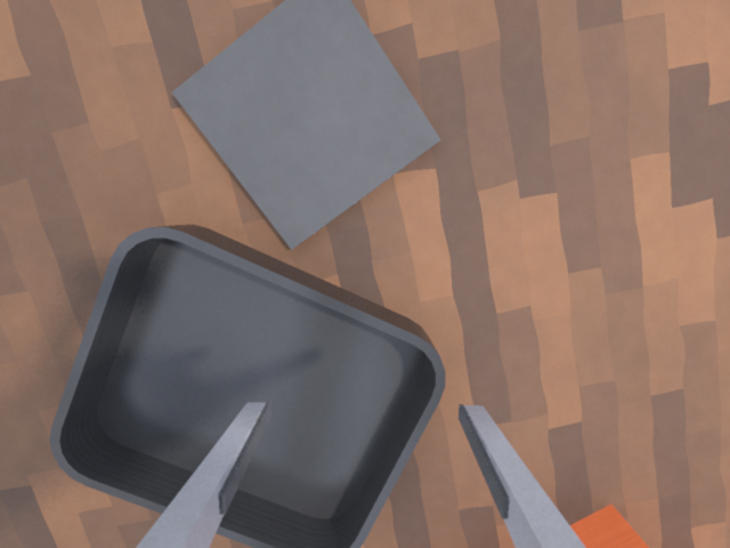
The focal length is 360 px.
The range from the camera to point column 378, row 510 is 8.8 inches.
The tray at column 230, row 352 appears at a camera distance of 9.3 inches.
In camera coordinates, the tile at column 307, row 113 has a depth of 8.2 inches.
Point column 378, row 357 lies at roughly 9.4 inches from the camera.
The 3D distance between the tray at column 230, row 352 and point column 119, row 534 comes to 6.5 inches.
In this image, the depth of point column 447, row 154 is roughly 8.7 inches.
